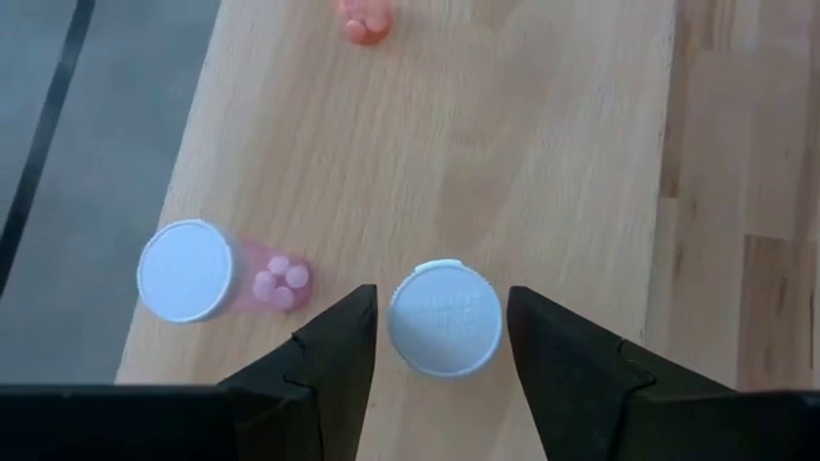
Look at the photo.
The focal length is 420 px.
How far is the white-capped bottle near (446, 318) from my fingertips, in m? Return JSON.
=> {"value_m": 0.018}
